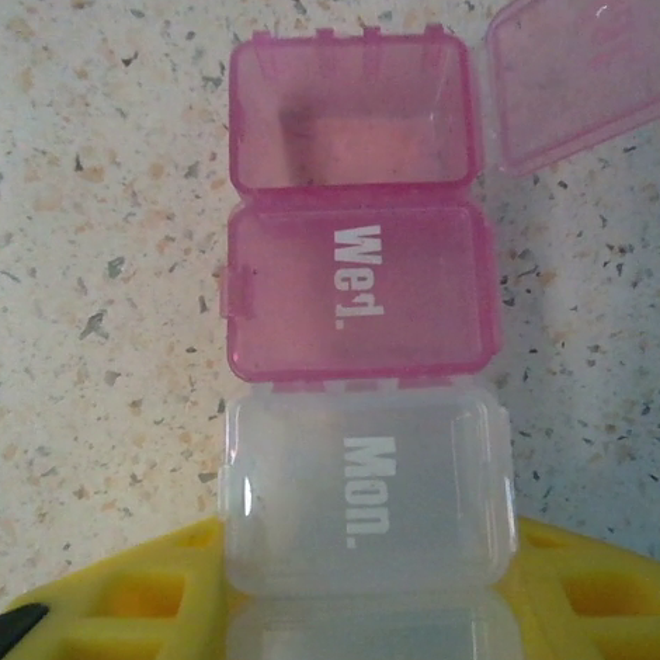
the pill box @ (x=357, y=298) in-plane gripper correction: 0 cm left, 4 cm up
